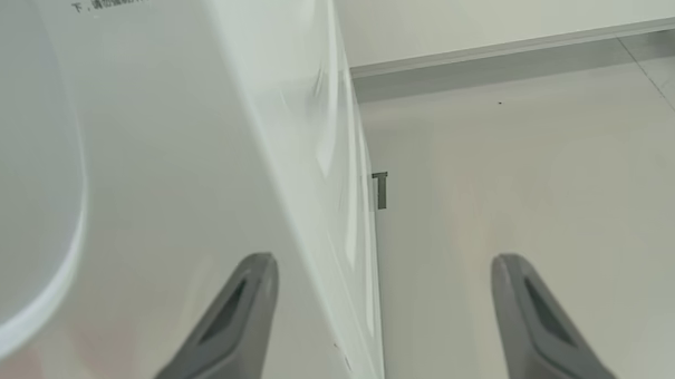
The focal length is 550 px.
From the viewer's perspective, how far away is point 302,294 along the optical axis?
29.5 cm

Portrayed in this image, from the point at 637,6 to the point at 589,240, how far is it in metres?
0.410

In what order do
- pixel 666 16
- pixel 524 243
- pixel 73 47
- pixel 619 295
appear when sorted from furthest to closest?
pixel 666 16
pixel 524 243
pixel 619 295
pixel 73 47

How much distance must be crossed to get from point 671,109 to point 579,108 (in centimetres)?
12.3

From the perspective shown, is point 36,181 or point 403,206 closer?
point 36,181

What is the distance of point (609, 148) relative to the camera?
729 mm

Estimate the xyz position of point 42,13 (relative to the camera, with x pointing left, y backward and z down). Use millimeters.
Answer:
(102, -197, -61)

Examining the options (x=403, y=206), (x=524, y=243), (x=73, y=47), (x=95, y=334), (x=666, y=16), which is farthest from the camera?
(x=666, y=16)

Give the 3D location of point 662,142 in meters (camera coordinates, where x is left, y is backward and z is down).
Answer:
(-0.433, -0.717, -0.063)

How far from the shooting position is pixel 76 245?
273 mm

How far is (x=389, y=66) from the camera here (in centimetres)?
88.0

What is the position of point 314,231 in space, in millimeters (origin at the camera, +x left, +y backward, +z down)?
(12, -296, 23)

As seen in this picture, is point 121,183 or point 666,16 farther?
point 666,16

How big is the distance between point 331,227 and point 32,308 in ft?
0.583

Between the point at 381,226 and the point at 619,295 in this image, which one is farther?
the point at 381,226

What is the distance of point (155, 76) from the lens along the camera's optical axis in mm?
211

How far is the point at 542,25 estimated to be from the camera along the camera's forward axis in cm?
82.7

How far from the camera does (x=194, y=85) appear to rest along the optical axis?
0.214m

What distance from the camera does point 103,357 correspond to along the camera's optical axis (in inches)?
12.87

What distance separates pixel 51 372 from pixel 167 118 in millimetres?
210

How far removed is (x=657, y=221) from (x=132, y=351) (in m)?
0.568

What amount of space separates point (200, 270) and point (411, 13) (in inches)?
25.27

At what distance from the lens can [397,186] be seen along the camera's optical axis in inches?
29.82
